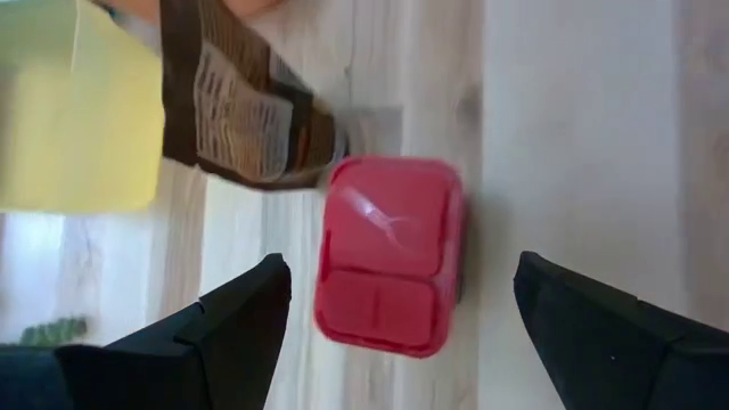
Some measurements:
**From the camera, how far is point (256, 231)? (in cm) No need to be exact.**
23

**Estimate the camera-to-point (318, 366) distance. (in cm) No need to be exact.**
22

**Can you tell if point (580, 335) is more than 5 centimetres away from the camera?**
yes

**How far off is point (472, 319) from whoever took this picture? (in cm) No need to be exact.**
19

